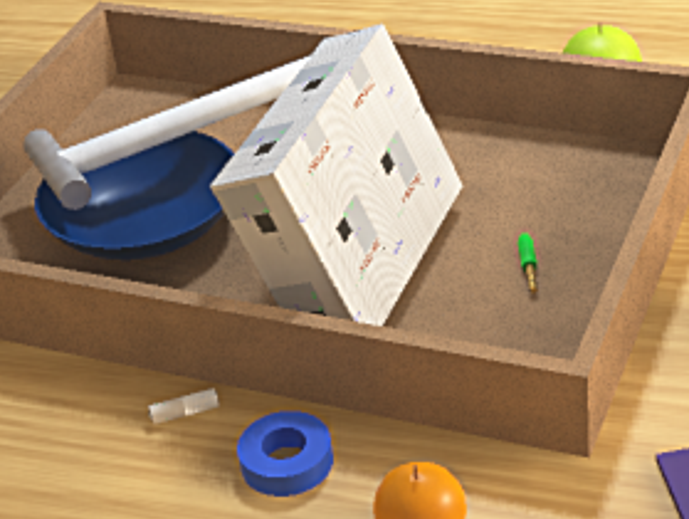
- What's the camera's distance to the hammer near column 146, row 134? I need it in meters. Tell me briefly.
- 1.39m or so.
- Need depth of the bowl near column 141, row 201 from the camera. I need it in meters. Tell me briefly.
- Maybe 1.42m.
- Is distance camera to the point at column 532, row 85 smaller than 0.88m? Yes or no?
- no
